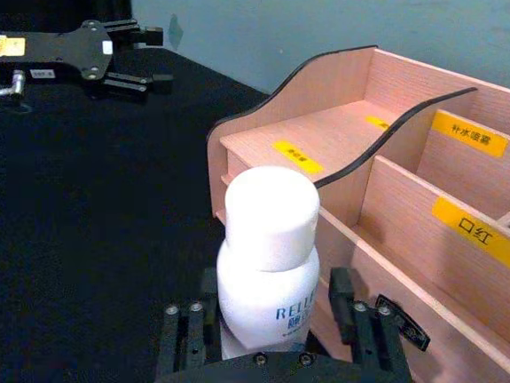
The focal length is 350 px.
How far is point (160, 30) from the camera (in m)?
0.365
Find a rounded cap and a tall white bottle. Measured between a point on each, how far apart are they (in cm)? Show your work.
Rounded cap: pixel (272, 201), depth ≈ 12.5 cm
Tall white bottle: pixel (268, 259), depth ≈ 12.5 cm
Offset across the image ≈ 2.1 cm
Depth offset = 12.5 - 12.5 = 0.0 cm
Distance = sqrt(offset across the image^2 + depth offset^2) = sqrt(2.1^2 + 0.0^2) = 2.1 cm
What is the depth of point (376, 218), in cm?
24.6
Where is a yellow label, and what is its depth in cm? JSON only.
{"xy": [487, 238], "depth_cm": 18.1}
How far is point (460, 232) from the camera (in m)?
0.193
